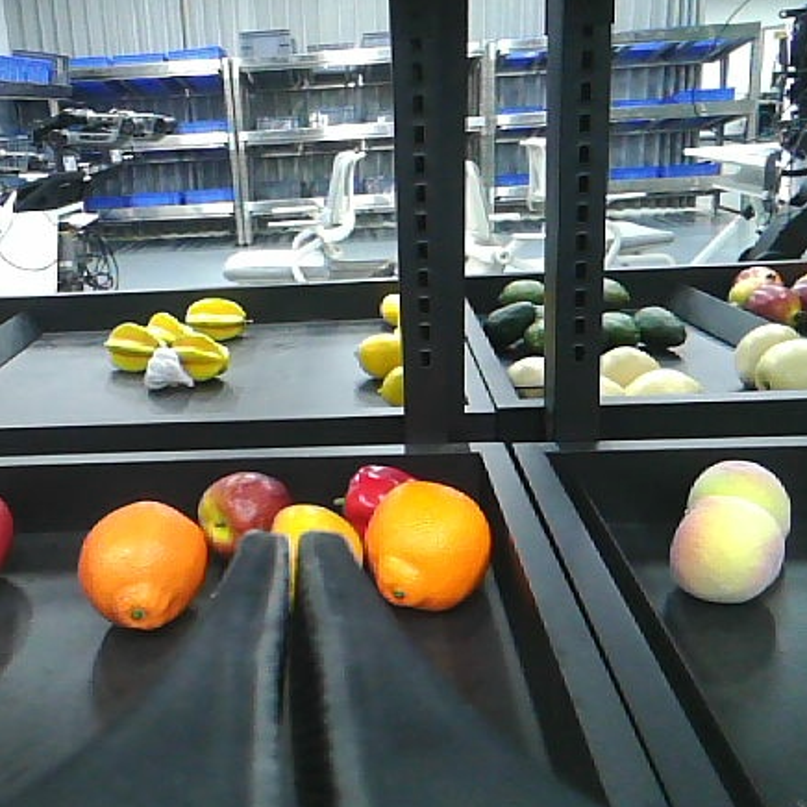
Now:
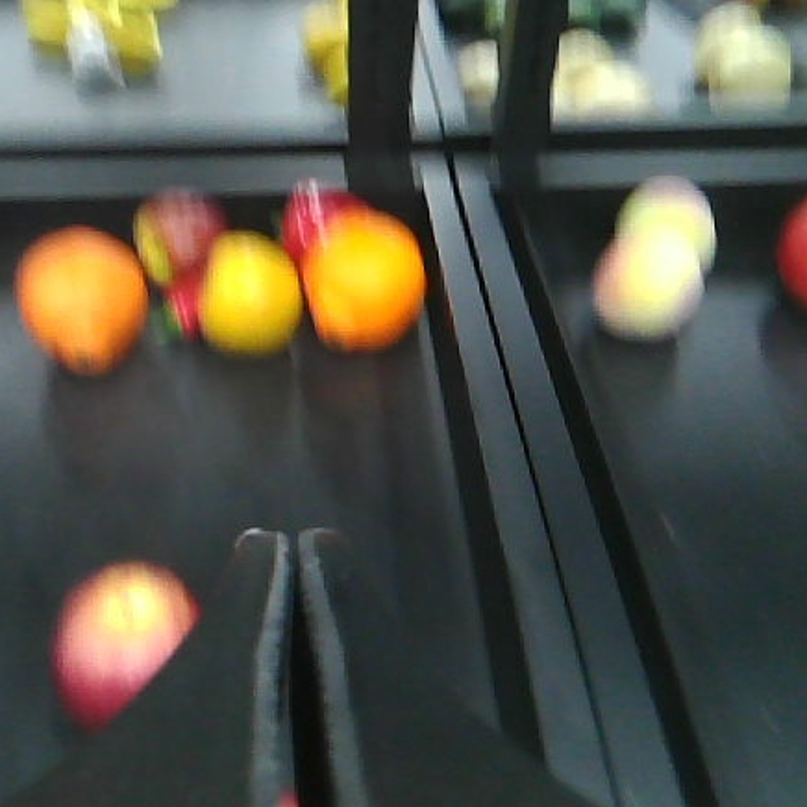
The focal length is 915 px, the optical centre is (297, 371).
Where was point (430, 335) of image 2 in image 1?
[500, 600]
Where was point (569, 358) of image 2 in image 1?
[654, 613]
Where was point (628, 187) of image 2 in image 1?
[691, 461]
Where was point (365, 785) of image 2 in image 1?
on the gripper
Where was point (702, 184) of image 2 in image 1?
[767, 458]
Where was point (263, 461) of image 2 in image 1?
hidden
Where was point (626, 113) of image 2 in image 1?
[678, 401]
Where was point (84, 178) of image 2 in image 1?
[153, 455]
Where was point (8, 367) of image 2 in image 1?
[61, 630]
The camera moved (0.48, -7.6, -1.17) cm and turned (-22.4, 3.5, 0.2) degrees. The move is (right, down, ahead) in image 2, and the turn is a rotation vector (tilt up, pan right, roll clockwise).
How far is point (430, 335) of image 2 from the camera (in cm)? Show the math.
In image 1: (500, 600)
Lens distortion: small
Corrected for the turn = (500, 600) rotated by (22.4, -3.5, -0.2) degrees = (438, 235)
Shift in y = 235 - 335 = -100 px
Pixels from centre = 235 - 371 = -136 px
Depth = (focal length * move down - pixels from centre * move ahead) / shift = (915 * (-7.6) - (-136) * (-1.17)) / (-100) = (-6954 - 159.12) / (-100) = -7113.12 / (-100) = 71.1 cm
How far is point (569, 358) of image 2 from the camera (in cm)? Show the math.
In image 1: (654, 613)
Lens distortion: small
Corrected for the turn = (654, 613) rotated by (22.4, -3.5, -0.2) degrees = (583, 247)
Shift in y = 247 - 358 = -111 px
Pixels from centre = 247 - 371 = -124 px
Depth = (focal length * move down - pixels from centre * move ahead) / shift = (915 * (-7.6) - (-124) * (-1.17)) / (-111) = (-6954 - 145.08) / (-111) = -7099.08 / (-111) = 64.0 cm
